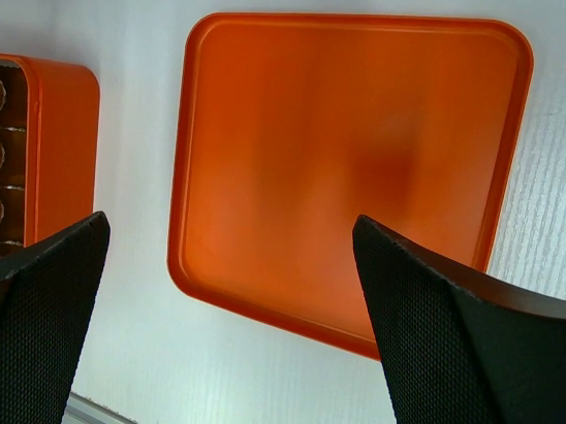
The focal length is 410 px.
Judging by the image, how wide do you think the orange lid is? Answer in inches. Roughly is fine. 8
